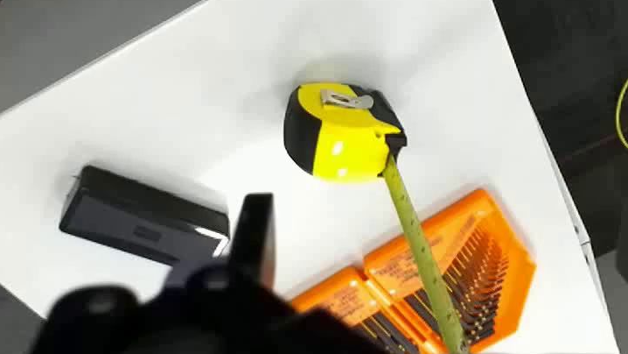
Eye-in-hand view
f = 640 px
What's the distance from my viewpoint to the blade @ x=422, y=247?
Answer:
35.7 cm
the small black box @ x=145, y=216 or the case @ x=495, y=264 nearer to camera
Answer:
the small black box
What is the depth value of the point at x=408, y=101?
Answer:
50.1 cm
Which is nearer to us in this shot, the point at x=613, y=158 or the point at x=52, y=113?
Answer:
the point at x=52, y=113
Which of the point at x=419, y=293 and the point at x=266, y=325 is the camera farther from?
Answer:
the point at x=419, y=293
I want to know how far the point at x=232, y=111 is from the camera.
Answer:
48.0 cm
